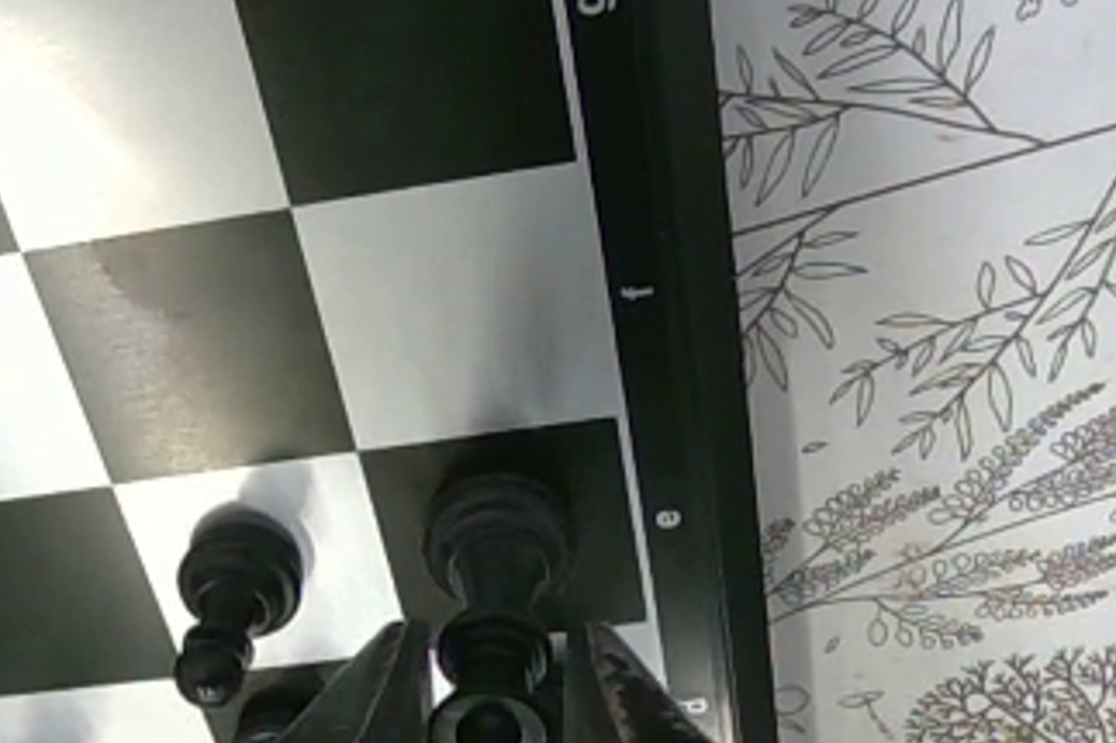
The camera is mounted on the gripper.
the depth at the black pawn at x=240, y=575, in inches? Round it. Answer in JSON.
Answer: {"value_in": 7}
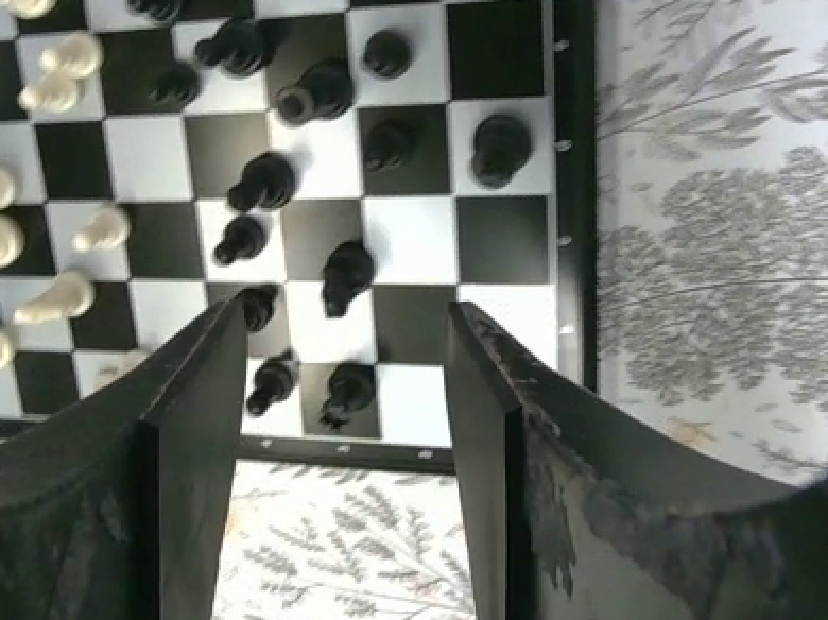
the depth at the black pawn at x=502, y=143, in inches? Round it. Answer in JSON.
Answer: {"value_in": 10}
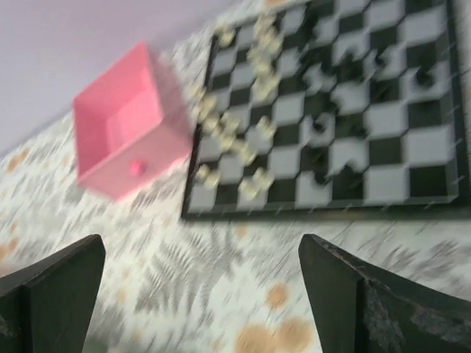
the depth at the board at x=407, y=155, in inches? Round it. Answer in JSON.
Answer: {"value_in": 12}
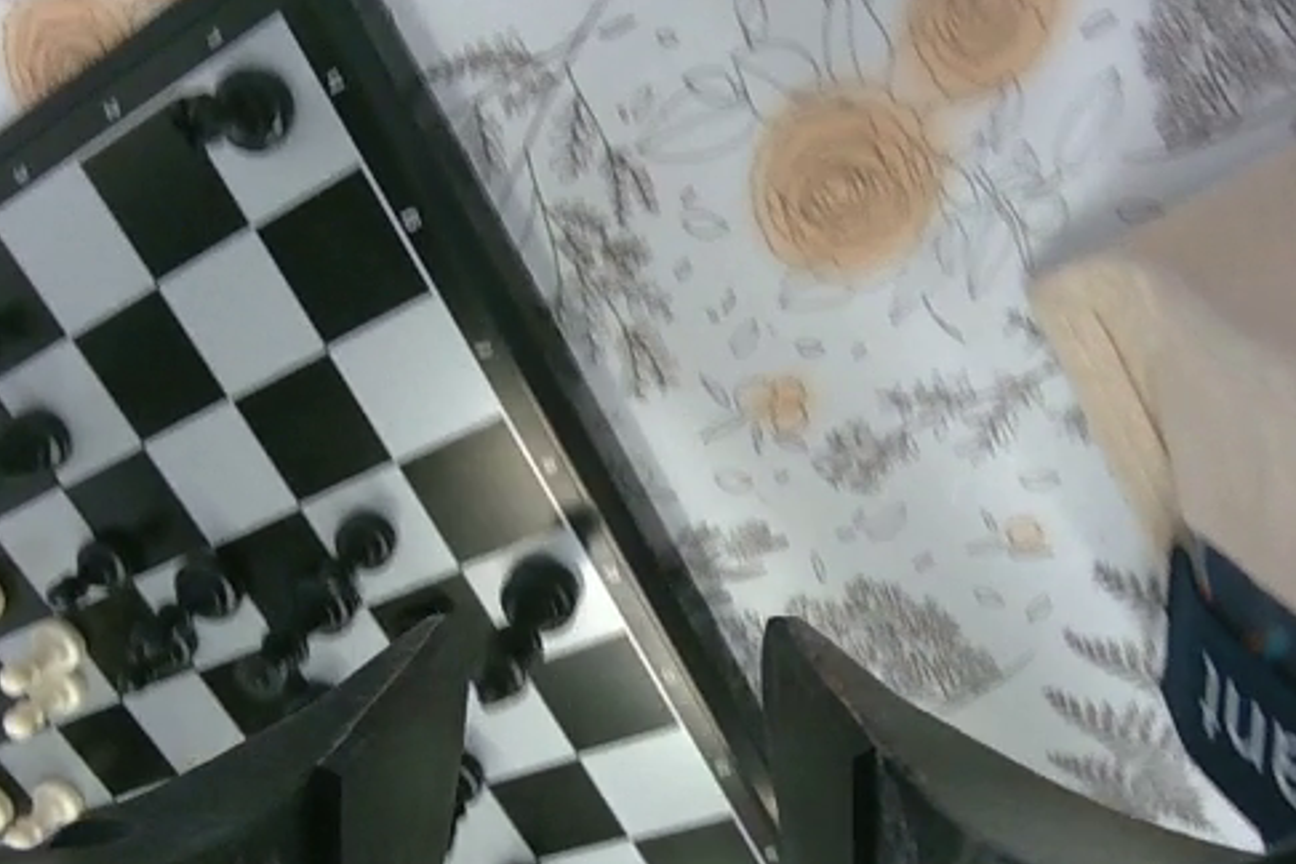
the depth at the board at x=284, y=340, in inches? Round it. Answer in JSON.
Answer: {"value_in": 10}
